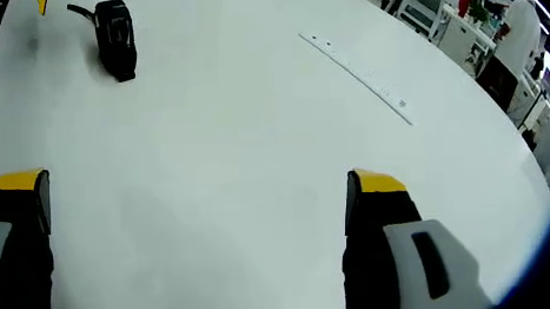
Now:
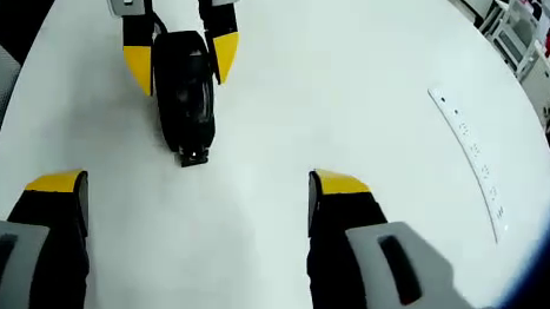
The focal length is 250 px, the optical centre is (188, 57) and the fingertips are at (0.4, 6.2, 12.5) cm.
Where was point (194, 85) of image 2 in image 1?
[121, 21]
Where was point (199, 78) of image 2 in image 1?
[124, 17]
